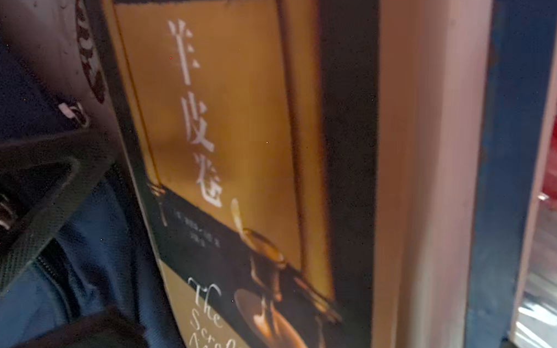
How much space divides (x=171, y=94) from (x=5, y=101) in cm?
10.1

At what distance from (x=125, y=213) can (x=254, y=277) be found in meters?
0.117

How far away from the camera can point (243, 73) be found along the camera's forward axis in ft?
0.278

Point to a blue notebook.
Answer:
(512, 128)

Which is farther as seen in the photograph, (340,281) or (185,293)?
(185,293)

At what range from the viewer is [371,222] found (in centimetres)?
6.6

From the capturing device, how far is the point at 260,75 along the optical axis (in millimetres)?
80

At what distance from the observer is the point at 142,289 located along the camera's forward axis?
207 mm

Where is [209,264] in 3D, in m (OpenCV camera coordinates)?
(-0.022, 0.029, 0.138)

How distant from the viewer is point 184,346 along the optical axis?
21.2 centimetres

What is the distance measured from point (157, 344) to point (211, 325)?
64 millimetres

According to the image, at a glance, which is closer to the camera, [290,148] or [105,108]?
[290,148]

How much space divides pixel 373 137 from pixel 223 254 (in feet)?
0.255

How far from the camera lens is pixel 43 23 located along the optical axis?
0.193 meters

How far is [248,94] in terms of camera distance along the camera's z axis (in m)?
0.085

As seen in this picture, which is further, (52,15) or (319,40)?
(52,15)

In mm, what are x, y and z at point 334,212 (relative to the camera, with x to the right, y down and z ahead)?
(12, 7, 74)

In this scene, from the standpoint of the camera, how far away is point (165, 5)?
0.102 metres
